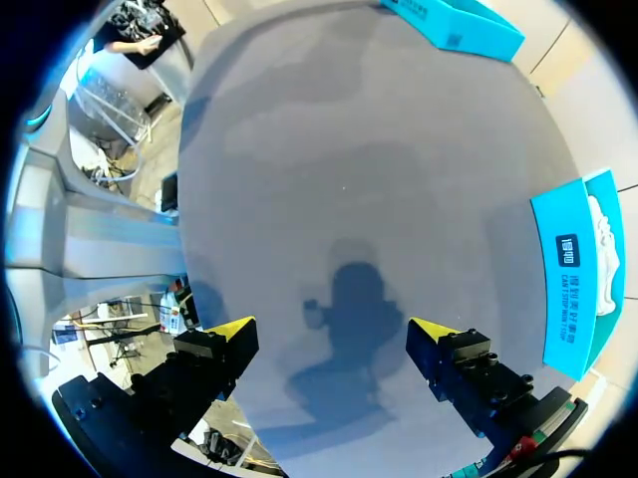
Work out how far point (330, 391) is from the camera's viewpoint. 27.6 centimetres
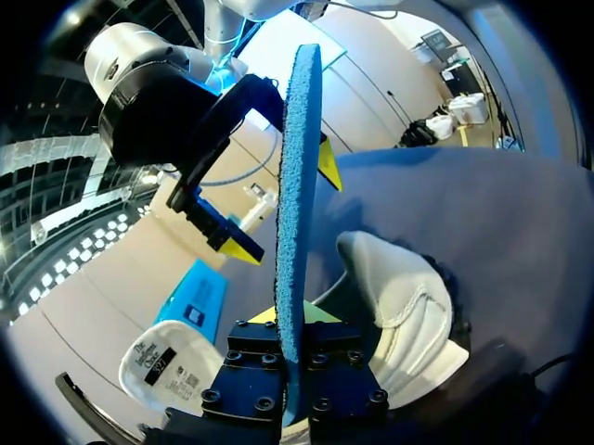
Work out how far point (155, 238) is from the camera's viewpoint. 219.8 centimetres
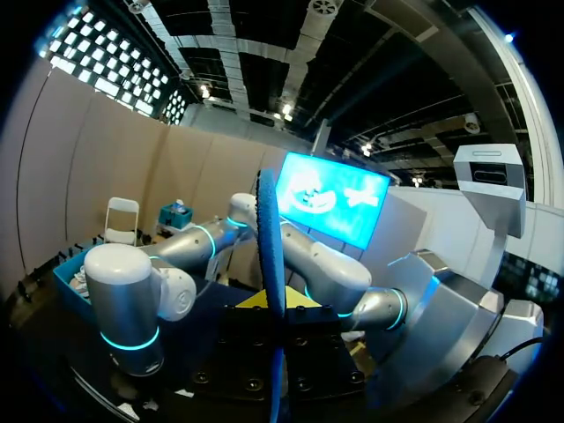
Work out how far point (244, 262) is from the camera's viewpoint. 233.0 centimetres
